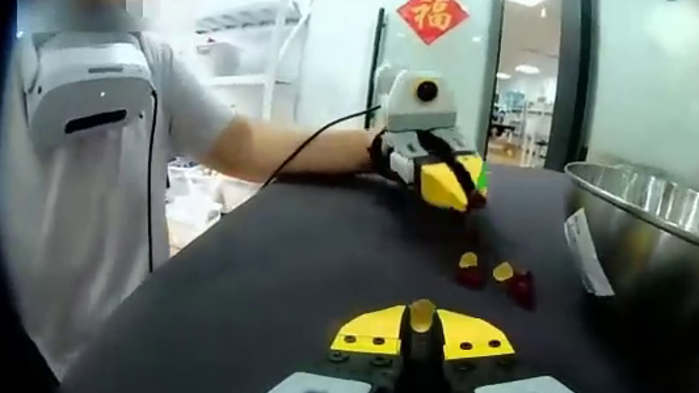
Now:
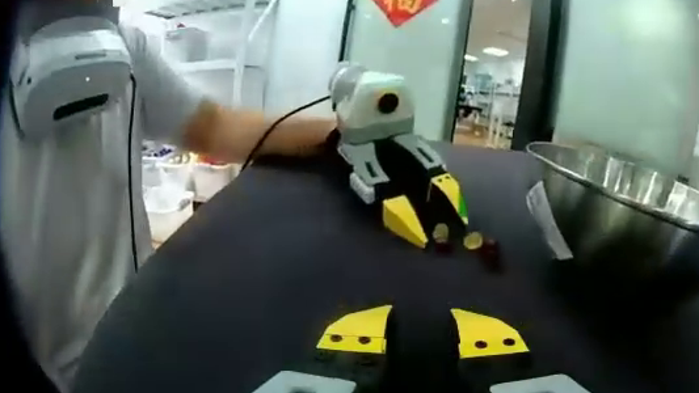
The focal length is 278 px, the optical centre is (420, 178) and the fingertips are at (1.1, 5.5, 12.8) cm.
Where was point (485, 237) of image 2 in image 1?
[516, 268]
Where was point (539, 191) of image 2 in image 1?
[580, 219]
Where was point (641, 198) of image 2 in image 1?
[684, 223]
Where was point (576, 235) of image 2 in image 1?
[616, 267]
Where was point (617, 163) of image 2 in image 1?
[658, 184]
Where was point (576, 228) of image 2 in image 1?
[616, 259]
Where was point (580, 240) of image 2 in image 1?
[620, 273]
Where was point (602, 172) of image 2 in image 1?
[643, 194]
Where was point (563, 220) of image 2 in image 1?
[603, 251]
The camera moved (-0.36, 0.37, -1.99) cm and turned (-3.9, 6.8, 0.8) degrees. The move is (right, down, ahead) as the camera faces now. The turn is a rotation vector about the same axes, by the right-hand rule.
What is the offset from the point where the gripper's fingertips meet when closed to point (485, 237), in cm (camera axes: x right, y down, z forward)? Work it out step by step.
In image 1: (516, 268)
Lens distortion: small
With the camera's turn undone = (516, 268) rotated by (3.9, -6.8, -0.8) degrees = (480, 244)
Disparity in y = 244 - 237 = 7 px, too small to triangulate
Depth by eye ≈ 23.9 cm
Right of the camera ≈ 5.8 cm
Down from the camera ≈ 5.2 cm
From the fingertips = (right, down, depth) - fingertips = (5.8, 5.2, 23.9) - (1.1, 5.5, 12.8) = (4.7, -0.3, 11.1) cm
If I closed now, would that point be between the fingertips? no
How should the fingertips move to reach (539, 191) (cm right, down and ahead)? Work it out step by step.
In image 1: (580, 219)
Lens distortion: too large to triangulate
Depth by eye ≈ 16.3 cm
Right of the camera ≈ 7.5 cm
Down from the camera ≈ 0.8 cm
From the fingertips = (right, down, depth) - fingertips = (7.5, 0.8, 16.3) - (1.1, 5.5, 12.8) = (6.4, -4.7, 3.5) cm
If I closed now, would that point be between the fingertips? no
